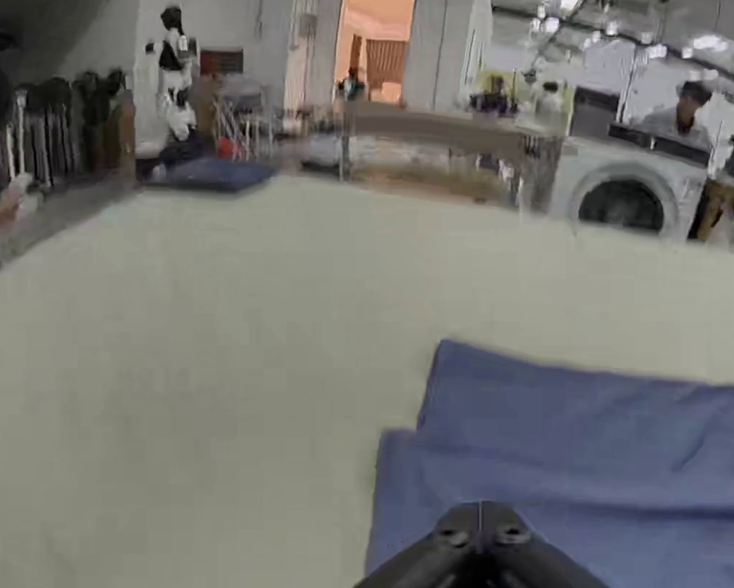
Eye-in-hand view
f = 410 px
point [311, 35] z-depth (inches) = 221
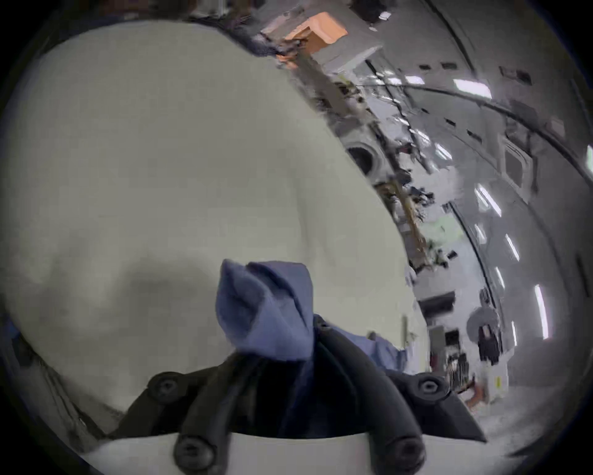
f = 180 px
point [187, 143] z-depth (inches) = 8
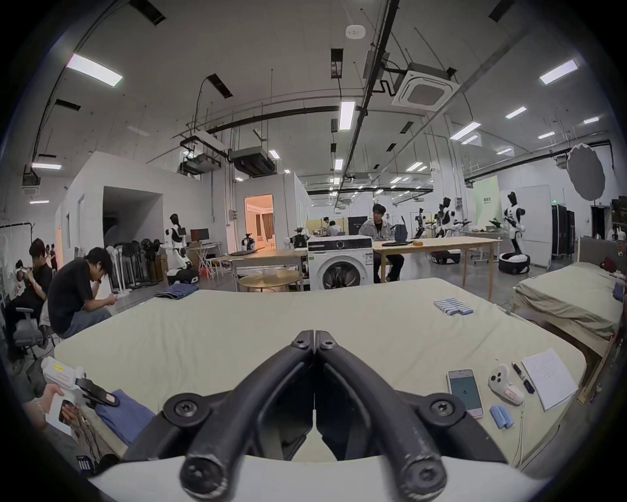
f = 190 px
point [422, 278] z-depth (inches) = 119
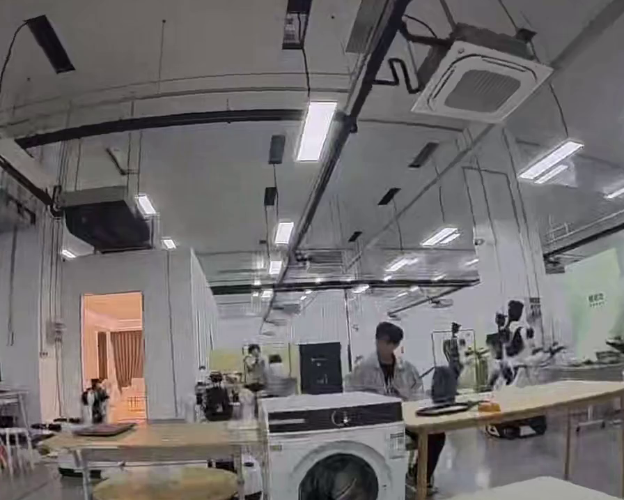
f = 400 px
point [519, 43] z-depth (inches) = 122
